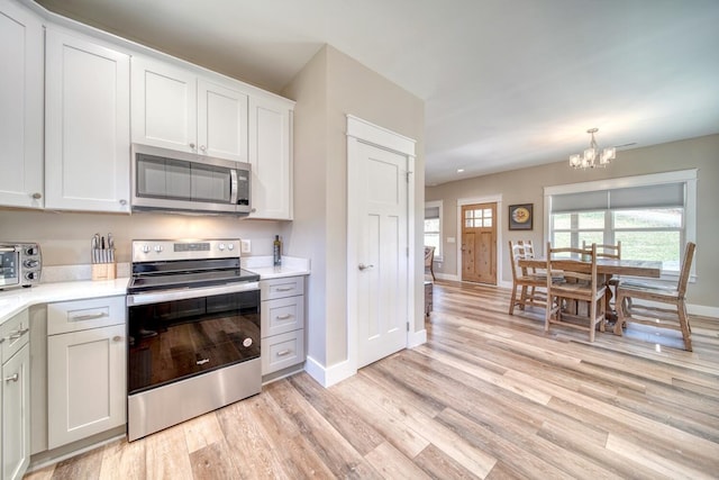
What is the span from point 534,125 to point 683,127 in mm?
2029

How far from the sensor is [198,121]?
1946 mm

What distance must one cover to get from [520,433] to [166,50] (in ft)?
12.2

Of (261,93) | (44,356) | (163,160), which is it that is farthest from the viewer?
(261,93)

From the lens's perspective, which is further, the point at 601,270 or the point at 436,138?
the point at 436,138

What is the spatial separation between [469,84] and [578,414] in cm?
287

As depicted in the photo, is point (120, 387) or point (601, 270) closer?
point (120, 387)

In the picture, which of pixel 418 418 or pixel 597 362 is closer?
pixel 418 418

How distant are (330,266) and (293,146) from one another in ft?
3.90

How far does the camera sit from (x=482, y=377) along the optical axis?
2176 millimetres

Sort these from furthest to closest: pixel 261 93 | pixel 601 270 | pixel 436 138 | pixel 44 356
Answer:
pixel 436 138, pixel 601 270, pixel 261 93, pixel 44 356

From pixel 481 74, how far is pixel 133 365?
11.4 feet

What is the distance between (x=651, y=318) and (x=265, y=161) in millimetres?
5244

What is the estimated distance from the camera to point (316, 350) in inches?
84.2

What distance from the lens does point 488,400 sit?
1.87m

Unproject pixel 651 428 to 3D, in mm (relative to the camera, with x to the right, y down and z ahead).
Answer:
(1781, 1153, 1592)

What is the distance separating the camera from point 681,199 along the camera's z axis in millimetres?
3994

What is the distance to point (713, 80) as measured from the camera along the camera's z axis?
8.03ft

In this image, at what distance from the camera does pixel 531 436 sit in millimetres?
1537

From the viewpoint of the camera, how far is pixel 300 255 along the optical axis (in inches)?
91.8

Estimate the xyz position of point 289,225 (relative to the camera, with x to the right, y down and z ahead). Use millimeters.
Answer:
(-675, -140, 2506)

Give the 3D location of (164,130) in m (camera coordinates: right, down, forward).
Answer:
(-1.37, -0.76, 1.83)

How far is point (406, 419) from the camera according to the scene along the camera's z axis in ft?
5.51
